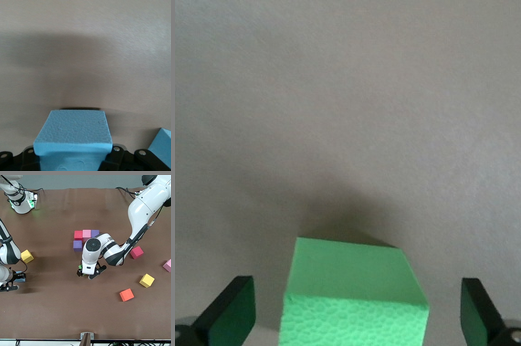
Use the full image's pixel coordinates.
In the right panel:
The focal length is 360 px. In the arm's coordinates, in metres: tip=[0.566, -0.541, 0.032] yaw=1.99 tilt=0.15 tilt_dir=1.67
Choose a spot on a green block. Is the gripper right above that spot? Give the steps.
Green block: pixel (353, 308)
Going straight down, the gripper lands at: (357, 298)
Offset right in the image ≈ -0.003 m
Offset up in the image ≈ 0.010 m, after correcting for the viewing angle (in raw pixels, the point is below the landing spot)
Image right, in the arm's axes = (cos(yaw), sin(yaw)) = (cos(1.99), sin(1.99)) = (-0.407, 0.913)
Image up, in the arm's axes = (-sin(yaw), cos(yaw)) = (-0.913, -0.407)
Move = offset right × image right + offset up × image up = -0.003 × (-0.407, 0.913) + 0.010 × (-0.913, -0.407) = (-0.008, -0.007) m
New position = tip + move = (0.566, -0.541) + (-0.008, -0.007) = (0.558, -0.548) m
Distance to move = √((-0.008)² + (-0.007)²) = 0.011 m
Lined up (within 0.02 m)? 0.011 < 0.02, so yes
